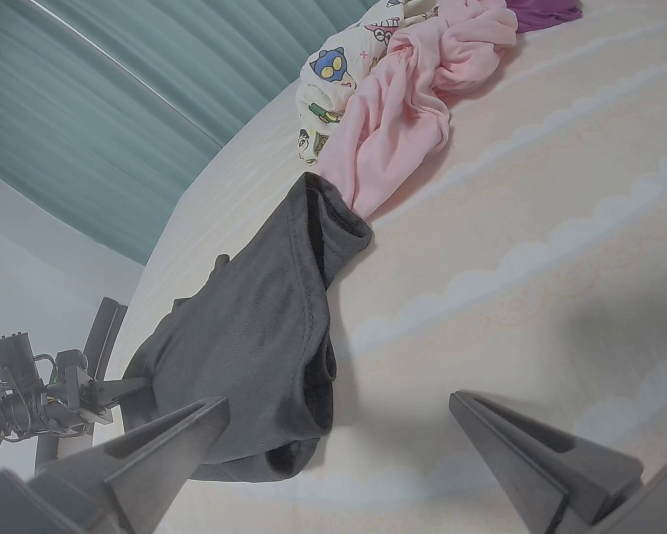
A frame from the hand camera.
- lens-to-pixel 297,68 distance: 1172mm
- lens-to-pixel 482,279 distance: 106mm
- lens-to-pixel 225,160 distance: 819mm
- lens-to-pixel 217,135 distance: 1401mm
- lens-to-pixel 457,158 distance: 152mm
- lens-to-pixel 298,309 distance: 149mm
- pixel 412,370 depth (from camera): 106mm
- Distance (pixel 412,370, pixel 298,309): 77mm
